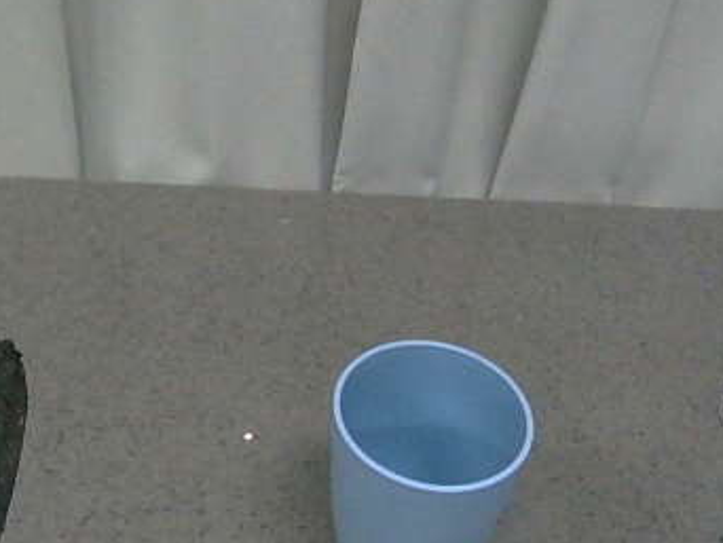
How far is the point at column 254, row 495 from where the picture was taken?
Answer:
42.4 cm
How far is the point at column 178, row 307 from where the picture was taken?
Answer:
53.2 cm
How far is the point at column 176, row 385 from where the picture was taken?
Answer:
47.7 cm
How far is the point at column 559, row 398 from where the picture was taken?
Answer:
50.7 cm
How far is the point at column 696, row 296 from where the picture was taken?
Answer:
60.3 cm
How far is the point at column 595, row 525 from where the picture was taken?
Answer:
43.7 cm
